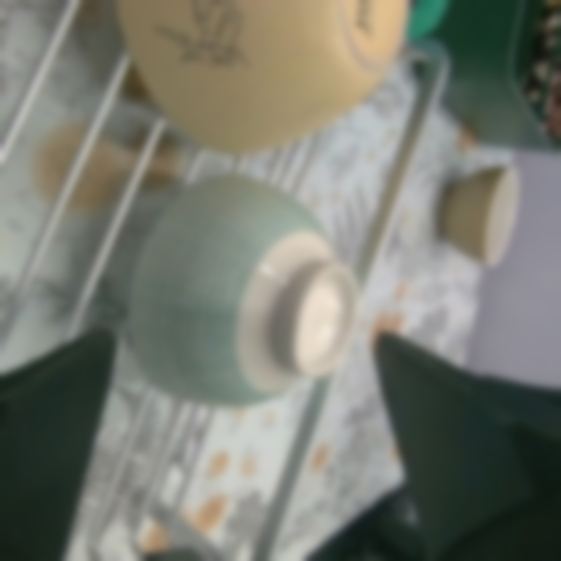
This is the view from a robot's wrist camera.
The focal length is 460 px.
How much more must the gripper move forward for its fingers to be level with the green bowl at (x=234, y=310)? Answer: 12 mm
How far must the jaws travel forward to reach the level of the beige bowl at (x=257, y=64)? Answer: 64 mm
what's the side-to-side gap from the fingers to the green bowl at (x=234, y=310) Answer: left 3 mm
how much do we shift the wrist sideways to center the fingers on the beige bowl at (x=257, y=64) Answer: right 4 mm
